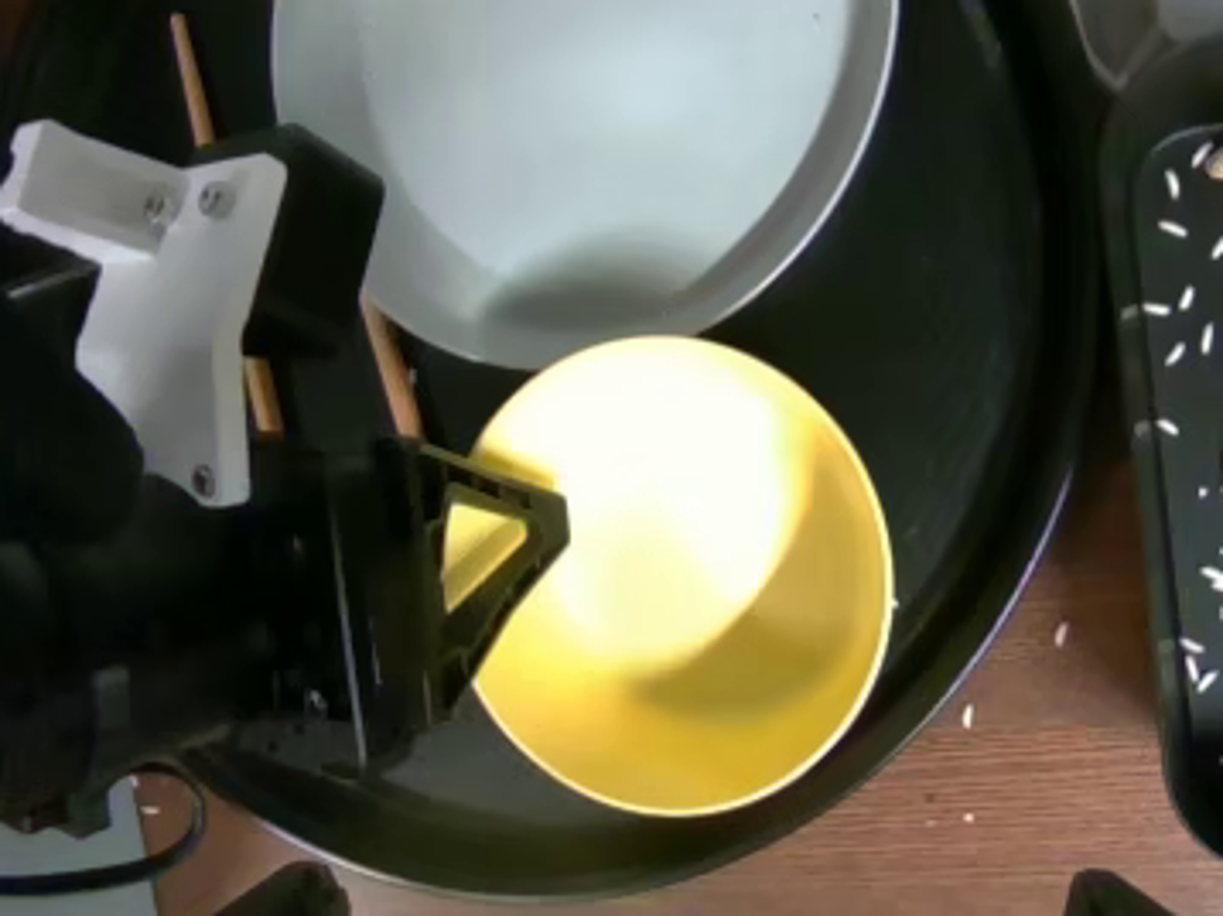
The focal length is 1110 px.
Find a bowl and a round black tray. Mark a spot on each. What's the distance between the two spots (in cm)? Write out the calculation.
Bowl: at (678, 675), depth ≈ 32.4 cm
Round black tray: at (927, 319), depth ≈ 29.8 cm
Offset in the image plane ≈ 12.0 cm
Depth offset = 32.4 − 29.8 = 2.6 cm
Straight-line distance = √(offset in the image plane² + depth offset²) = √(12.0² + 2.6²) = 12.3 cm
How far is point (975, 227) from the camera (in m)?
0.292
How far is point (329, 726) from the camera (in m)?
0.222
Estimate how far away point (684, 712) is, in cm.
31.6
